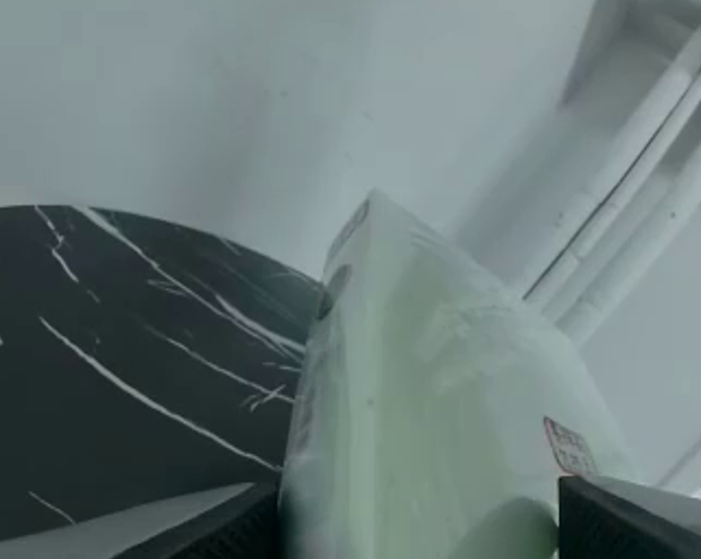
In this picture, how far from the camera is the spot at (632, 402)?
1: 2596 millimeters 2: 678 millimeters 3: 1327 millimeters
2
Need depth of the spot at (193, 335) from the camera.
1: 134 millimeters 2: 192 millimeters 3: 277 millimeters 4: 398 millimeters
3
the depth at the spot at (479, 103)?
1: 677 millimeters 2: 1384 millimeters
1
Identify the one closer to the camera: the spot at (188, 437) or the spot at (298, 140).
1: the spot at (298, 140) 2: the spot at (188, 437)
2
